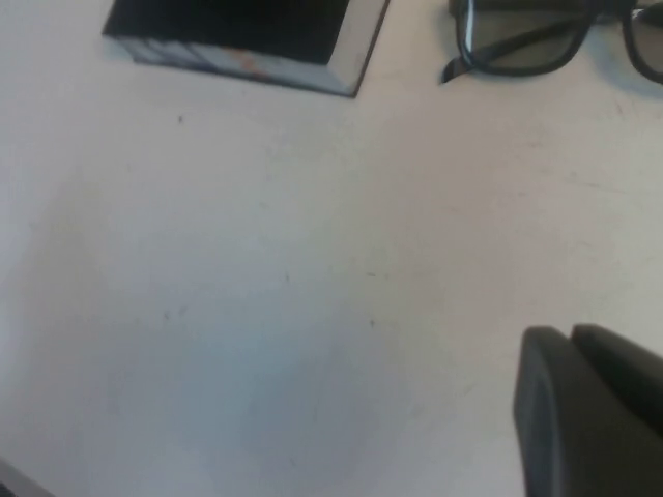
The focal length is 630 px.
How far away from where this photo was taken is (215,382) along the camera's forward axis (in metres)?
0.343

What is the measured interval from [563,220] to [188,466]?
229 millimetres

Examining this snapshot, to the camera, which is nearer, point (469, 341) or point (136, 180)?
point (469, 341)

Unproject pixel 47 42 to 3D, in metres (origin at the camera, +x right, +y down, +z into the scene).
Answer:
(-0.220, -0.171, 0.495)

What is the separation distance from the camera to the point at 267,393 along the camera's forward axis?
0.328m

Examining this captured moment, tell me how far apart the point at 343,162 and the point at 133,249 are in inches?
5.82

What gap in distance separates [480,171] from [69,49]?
0.338 meters

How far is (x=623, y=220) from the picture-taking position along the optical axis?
28.0cm

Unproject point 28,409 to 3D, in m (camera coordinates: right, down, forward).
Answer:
(-0.190, 0.093, 0.400)

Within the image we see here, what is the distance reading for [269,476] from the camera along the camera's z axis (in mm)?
316

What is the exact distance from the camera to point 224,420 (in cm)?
33.5

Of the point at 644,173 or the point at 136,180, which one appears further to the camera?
the point at 136,180

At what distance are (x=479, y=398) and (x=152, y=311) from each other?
0.198 m

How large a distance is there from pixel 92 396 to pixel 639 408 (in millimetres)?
350

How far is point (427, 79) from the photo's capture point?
0.337m

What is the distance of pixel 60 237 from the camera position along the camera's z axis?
42.8 centimetres

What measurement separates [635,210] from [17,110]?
44.0cm

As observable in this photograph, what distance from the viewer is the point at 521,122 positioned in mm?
310

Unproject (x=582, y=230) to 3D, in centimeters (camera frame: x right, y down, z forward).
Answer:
(11.5, -1.4, 28.7)

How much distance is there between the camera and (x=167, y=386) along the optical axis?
357 mm
